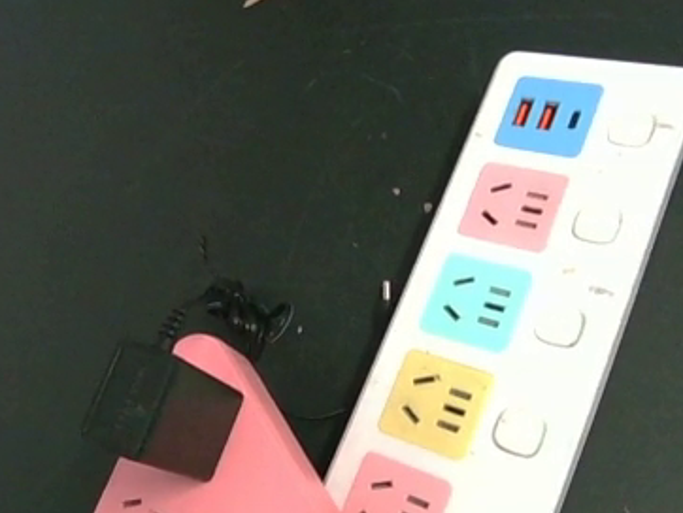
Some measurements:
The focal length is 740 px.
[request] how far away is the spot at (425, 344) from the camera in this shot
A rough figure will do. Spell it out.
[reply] twenty-eight centimetres
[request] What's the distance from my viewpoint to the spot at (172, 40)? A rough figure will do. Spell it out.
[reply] forty-four centimetres
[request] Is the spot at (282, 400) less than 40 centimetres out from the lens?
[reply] yep
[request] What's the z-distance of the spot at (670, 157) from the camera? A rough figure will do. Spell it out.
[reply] twenty-nine centimetres
